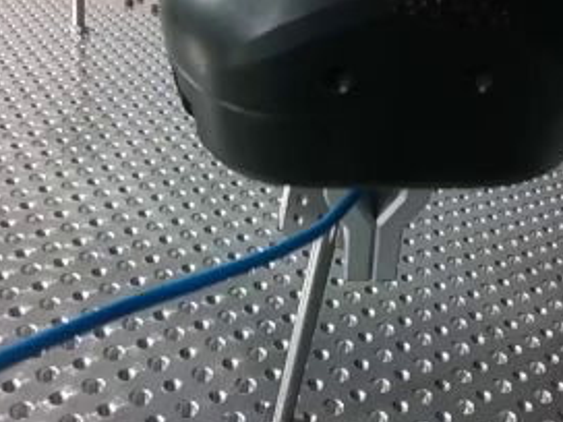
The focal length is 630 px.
is the bench at column 36, row 152 closer than 0.83 m to the camera
(yes/no)
Answer:
Yes
Pixel column 441, row 398 — depth (meters)?
Answer:
0.288
Compare pixel column 340, row 392 with the thin metal post at column 301, row 332: which one is closer to the camera?
Answer:
thin metal post at column 301, row 332
